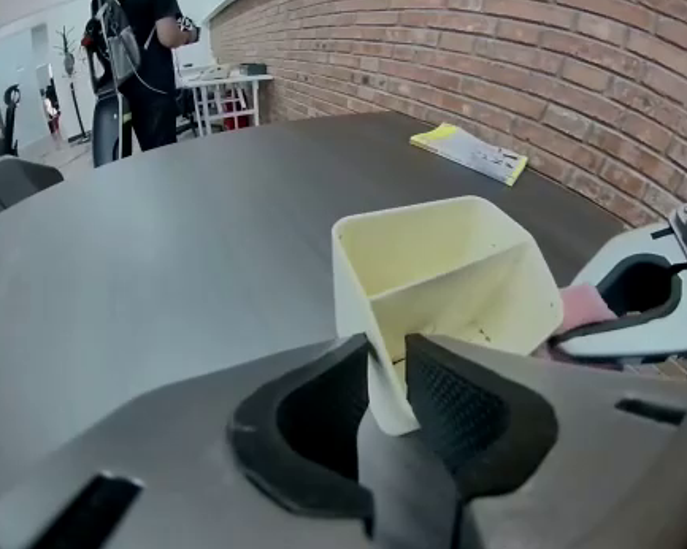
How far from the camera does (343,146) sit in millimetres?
465

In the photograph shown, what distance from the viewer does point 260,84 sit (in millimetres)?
1567

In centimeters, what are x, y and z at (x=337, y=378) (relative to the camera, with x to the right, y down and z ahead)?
(-0.3, 4.0, 9.3)

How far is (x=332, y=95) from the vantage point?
95.8cm

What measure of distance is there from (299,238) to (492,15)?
0.729 meters

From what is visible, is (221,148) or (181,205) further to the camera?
(221,148)

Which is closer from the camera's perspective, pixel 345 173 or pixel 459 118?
pixel 345 173

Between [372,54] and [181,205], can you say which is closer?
[181,205]

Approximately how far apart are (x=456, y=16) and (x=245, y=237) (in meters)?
0.783

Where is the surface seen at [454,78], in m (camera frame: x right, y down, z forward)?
(0.308, -0.561, 0.493)

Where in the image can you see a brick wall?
[592,53]

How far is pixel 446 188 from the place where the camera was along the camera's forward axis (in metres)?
0.369

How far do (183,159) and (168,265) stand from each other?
0.986ft

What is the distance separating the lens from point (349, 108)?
0.908 m

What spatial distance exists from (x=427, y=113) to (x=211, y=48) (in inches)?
170.02

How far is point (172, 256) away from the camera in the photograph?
0.839 ft

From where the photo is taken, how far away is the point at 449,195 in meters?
0.352

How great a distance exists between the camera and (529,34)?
0.272 m
